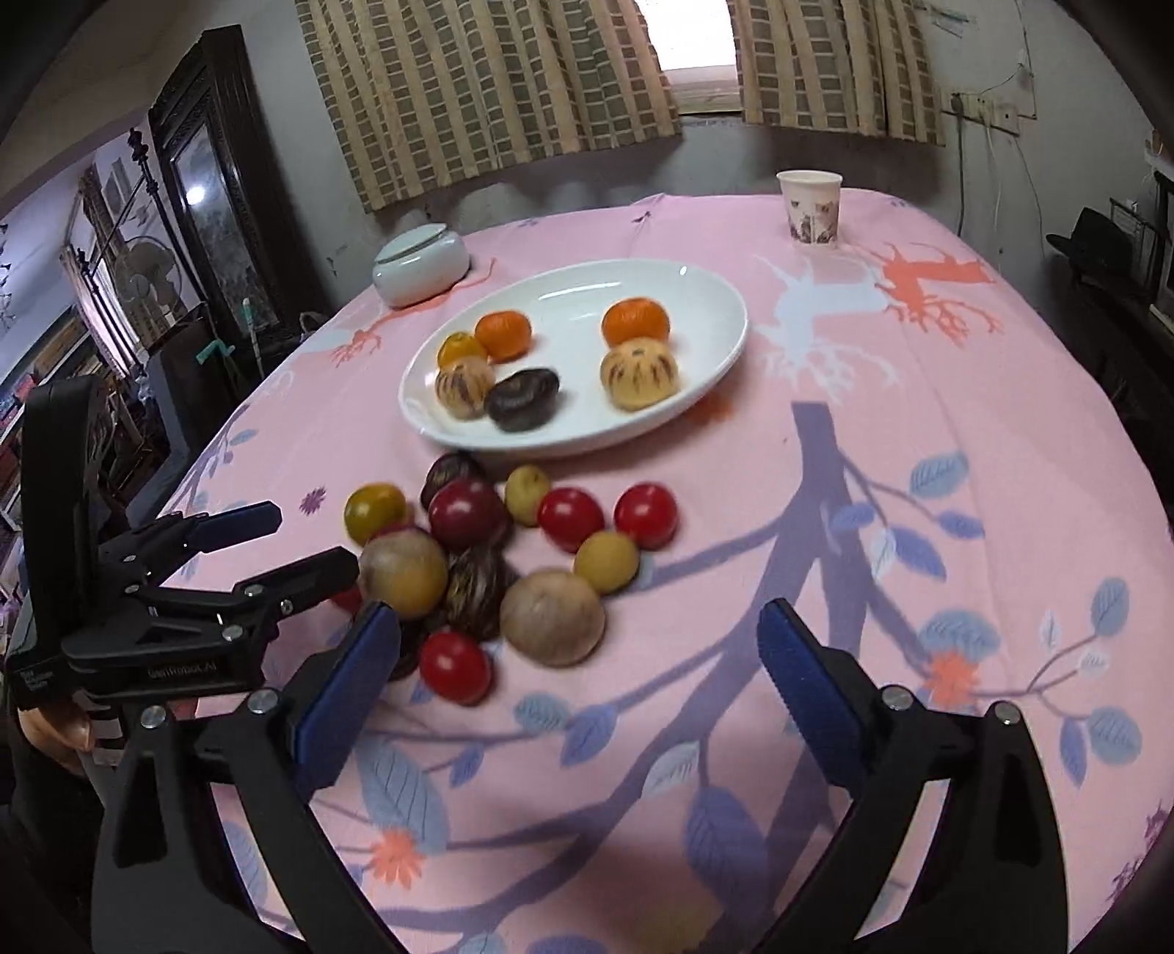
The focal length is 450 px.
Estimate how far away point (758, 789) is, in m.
0.122
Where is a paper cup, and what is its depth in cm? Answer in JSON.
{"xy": [813, 194], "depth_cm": 34.1}
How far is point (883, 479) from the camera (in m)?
0.195
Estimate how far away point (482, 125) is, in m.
0.879
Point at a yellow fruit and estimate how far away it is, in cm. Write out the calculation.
Position in the image: (609, 558)
Endpoints: (585, 541), (630, 580)
Apparent size = sqrt((630 - 585)**2 + (580 - 541)**2) = 60 px
Real size ~ 2.6 cm
Distance = focal length * real size / apparent size = 450 * 2.6 / 60 = 19.5 cm
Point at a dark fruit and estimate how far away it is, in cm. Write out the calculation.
Position in the image: (519, 402)
Endpoints: (484, 407), (557, 395)
Apparent size = sqrt((557 - 484)**2 + (407 - 395)**2) = 74 px
Real size ~ 4.6 cm
Distance = focal length * real size / apparent size = 450 * 4.6 / 74 = 28.0 cm
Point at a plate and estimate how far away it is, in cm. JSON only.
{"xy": [564, 303], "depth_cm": 38.7}
